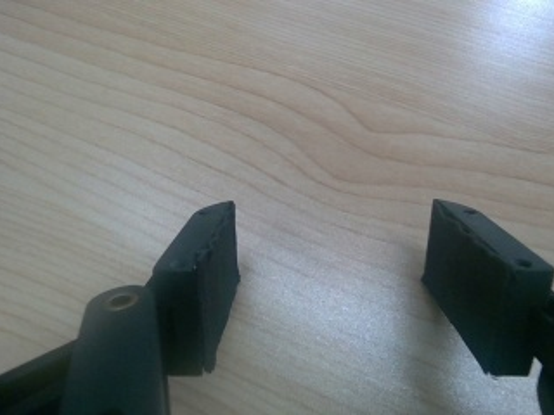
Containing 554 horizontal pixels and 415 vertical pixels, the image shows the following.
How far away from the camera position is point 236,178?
12.8cm

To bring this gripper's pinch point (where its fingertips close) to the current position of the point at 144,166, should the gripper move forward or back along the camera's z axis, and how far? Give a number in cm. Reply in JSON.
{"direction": "forward", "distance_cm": 2.1}

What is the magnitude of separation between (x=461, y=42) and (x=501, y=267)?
0.130 meters

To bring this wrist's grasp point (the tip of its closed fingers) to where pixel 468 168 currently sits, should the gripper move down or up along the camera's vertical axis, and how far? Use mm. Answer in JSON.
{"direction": "up", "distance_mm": 20}

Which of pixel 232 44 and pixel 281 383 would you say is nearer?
pixel 281 383

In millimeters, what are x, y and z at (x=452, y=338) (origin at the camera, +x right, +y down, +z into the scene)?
(46, 34, 96)

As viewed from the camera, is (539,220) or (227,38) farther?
(227,38)

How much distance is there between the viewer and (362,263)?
0.109 metres

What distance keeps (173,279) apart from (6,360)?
0.069 metres

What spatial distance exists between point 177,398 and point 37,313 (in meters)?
0.048

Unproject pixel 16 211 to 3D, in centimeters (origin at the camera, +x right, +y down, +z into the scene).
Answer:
(-8.4, 0.1, 12.6)

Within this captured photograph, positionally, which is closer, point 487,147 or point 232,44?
point 487,147

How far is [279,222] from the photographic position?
0.387 ft

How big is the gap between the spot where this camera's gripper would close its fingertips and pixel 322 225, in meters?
0.005

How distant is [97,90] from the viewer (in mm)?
154

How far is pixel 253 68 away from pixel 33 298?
0.367 ft

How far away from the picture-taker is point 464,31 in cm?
16.1

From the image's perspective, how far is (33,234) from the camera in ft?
0.400

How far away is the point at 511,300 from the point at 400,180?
0.213 feet

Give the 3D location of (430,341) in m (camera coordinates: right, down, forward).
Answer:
(0.040, 0.035, 0.096)

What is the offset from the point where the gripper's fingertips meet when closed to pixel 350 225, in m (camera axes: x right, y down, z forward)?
(0.007, -0.001, 0.004)

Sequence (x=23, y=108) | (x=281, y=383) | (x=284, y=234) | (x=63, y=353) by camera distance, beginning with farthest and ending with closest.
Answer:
(x=23, y=108), (x=284, y=234), (x=281, y=383), (x=63, y=353)

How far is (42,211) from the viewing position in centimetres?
12.6

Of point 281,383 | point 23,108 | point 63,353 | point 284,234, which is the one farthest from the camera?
point 23,108

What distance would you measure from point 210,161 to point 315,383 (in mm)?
78

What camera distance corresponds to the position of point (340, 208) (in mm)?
119

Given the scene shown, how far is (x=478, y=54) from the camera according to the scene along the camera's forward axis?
153 millimetres
